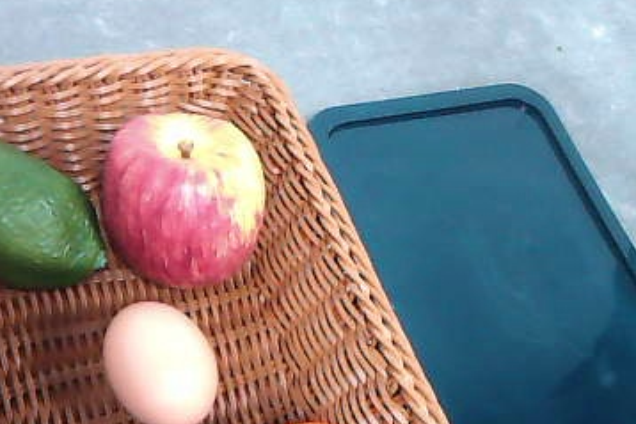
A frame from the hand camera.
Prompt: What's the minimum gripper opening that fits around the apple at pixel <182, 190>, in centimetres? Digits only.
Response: 6.7

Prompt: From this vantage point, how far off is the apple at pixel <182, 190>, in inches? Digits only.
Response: 12.8

